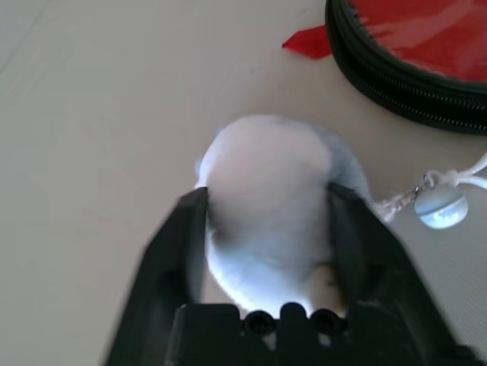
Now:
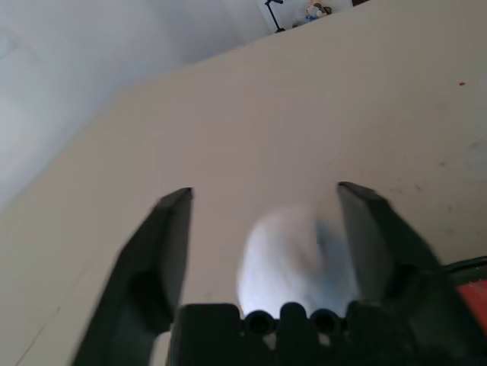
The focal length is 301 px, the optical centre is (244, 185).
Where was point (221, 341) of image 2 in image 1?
on the gripper
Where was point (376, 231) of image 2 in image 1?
on the gripper
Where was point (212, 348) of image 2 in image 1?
on the gripper
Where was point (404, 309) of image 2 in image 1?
on the gripper
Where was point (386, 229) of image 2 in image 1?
on the gripper
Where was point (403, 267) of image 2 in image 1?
on the gripper
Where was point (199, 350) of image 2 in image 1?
on the gripper
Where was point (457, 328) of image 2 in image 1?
on the gripper
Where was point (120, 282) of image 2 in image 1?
on the gripper
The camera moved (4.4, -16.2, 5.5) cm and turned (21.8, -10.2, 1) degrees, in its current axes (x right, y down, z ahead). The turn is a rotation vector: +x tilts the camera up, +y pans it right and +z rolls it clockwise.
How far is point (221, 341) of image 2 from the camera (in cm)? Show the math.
Match in image 1: it moves with the camera, so can't triangulate
Estimated depth ≈ 6.4 cm
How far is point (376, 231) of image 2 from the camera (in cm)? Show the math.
Match in image 1: it moves with the camera, so can't triangulate
Estimated depth ≈ 9.3 cm
